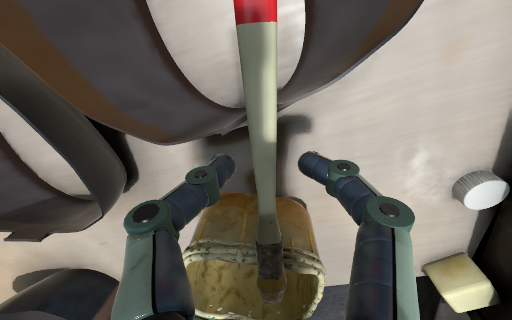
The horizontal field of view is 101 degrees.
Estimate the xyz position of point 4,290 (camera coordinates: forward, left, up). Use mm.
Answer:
(334, 397, -206)

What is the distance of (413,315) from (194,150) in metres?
0.17

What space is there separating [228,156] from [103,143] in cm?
13.5

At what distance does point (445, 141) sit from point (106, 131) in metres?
0.27

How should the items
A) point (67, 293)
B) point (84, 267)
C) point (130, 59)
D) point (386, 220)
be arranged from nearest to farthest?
point (386, 220), point (130, 59), point (67, 293), point (84, 267)

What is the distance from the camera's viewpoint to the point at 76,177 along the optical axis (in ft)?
0.66

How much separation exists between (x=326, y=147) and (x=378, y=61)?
2.63 inches

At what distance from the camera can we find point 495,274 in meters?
0.21

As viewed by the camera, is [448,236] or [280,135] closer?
[280,135]

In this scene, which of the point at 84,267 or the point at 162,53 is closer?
the point at 162,53

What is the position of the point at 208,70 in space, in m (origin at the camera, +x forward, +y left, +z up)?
(0.144, 0.032, 0.061)

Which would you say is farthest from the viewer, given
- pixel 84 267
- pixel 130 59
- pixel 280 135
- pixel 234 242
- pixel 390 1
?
pixel 84 267

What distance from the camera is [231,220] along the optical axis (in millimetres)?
161

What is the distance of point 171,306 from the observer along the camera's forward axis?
4.1 centimetres

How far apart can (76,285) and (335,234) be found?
1.052 feet

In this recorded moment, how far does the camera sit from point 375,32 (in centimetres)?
9.0

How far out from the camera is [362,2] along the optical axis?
0.315ft

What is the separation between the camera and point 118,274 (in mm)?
290

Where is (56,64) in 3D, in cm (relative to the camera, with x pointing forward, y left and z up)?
(9.6, 9.0, 4.3)

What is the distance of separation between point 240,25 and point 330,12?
6.5 cm

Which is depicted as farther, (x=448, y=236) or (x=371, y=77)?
(x=448, y=236)

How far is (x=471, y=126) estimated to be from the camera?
15.4 centimetres

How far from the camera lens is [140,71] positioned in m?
0.13
